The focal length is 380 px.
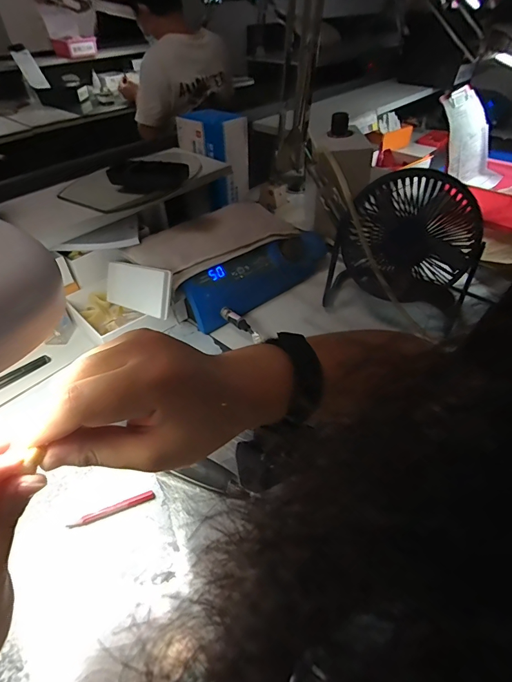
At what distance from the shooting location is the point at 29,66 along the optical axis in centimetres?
160.5

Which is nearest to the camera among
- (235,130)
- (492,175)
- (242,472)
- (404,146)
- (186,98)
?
(242,472)

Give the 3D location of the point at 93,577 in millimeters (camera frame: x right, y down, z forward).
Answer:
(-135, 196, 315)

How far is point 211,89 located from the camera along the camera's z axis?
1.50 meters

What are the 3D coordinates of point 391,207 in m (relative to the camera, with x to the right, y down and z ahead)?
(0.190, -0.187, 0.531)

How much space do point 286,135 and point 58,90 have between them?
57.37 inches

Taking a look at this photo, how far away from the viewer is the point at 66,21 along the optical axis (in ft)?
5.85

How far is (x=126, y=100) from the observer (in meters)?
1.64

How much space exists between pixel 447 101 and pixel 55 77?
1.97 m

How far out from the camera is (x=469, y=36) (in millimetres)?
692

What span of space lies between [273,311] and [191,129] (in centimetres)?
37.4

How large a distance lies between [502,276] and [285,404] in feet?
1.81

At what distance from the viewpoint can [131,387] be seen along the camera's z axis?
0.589ft

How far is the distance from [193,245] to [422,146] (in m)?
1.01

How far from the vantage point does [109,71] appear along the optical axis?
2.03 meters

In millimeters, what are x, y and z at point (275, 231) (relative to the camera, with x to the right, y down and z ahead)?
(31, -173, 598)

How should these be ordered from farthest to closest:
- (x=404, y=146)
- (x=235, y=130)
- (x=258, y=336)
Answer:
(x=404, y=146), (x=235, y=130), (x=258, y=336)

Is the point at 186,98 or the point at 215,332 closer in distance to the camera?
the point at 215,332

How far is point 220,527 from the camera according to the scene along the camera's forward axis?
0.34 meters

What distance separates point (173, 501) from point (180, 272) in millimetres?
285

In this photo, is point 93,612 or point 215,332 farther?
point 215,332

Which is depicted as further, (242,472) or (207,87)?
(207,87)

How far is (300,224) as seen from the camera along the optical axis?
2.496 feet
